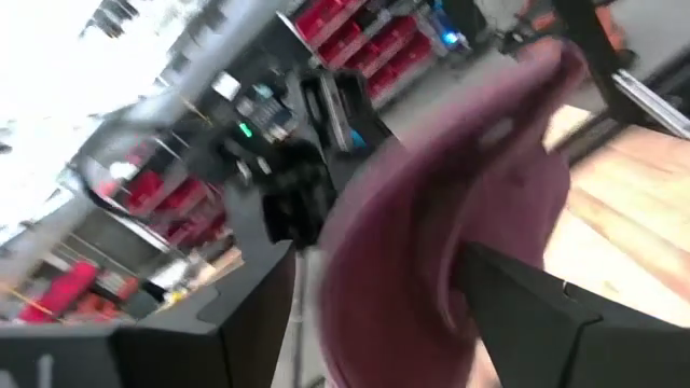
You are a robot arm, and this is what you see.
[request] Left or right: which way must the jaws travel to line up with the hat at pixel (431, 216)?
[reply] Right.
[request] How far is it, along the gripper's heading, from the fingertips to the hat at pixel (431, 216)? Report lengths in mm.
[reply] Approximately 13 millimeters.
